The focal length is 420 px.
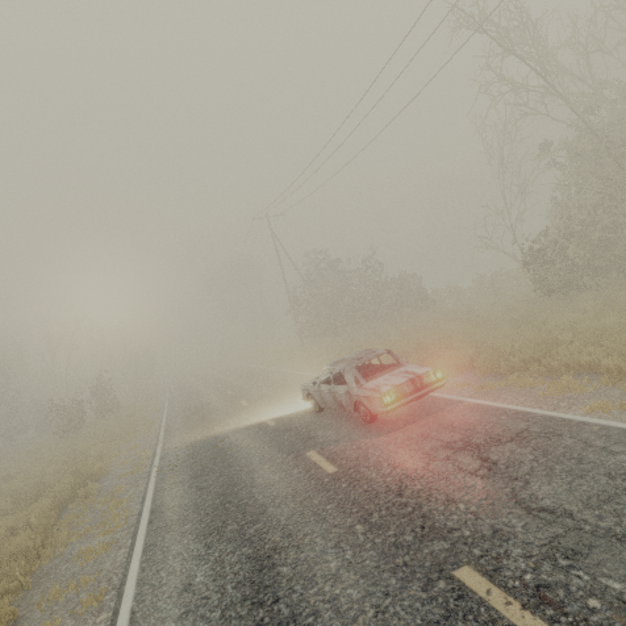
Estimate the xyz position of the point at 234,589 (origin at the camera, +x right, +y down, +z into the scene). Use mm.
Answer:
(-972, 3398, 5002)

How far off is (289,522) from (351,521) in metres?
1.04

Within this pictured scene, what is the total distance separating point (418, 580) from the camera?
422cm

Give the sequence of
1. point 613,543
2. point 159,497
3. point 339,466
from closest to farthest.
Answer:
point 613,543, point 339,466, point 159,497

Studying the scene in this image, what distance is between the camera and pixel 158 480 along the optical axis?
10754mm

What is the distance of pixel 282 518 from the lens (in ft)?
20.9

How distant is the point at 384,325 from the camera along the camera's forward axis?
3023cm

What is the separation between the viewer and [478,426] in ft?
25.4

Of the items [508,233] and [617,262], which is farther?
[508,233]

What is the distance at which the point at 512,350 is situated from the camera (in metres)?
12.0

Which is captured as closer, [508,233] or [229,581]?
[229,581]

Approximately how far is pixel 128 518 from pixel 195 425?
732 cm

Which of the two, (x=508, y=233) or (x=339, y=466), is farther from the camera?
(x=508, y=233)

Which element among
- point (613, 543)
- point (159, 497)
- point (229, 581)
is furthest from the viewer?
point (159, 497)

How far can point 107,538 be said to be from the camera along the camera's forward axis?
8400 millimetres

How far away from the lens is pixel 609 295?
571 inches

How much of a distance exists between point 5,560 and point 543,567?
9792 mm

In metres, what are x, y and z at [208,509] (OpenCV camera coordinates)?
(-1.99, 3.72, 7.68)

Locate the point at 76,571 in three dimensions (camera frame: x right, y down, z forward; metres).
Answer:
(-4.37, 4.79, 7.32)

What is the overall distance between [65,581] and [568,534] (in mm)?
7889

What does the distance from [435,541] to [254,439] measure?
727 centimetres

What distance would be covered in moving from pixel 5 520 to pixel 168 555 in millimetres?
9038
